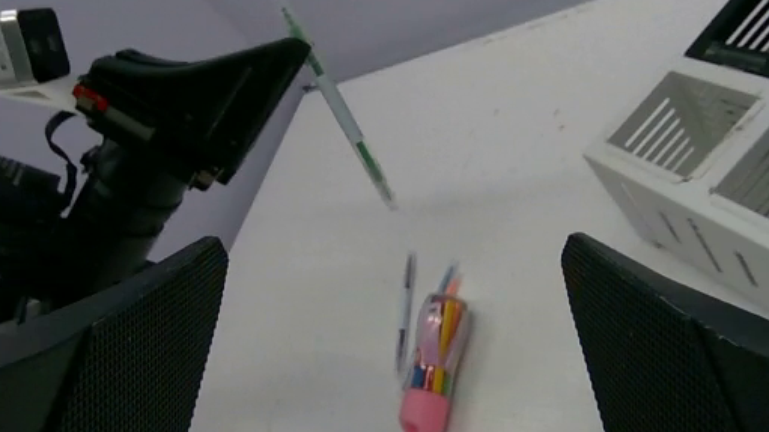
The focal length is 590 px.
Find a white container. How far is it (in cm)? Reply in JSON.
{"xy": [736, 169], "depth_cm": 36.9}
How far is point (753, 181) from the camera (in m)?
0.384
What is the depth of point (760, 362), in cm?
7.0
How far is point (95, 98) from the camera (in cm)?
31.9
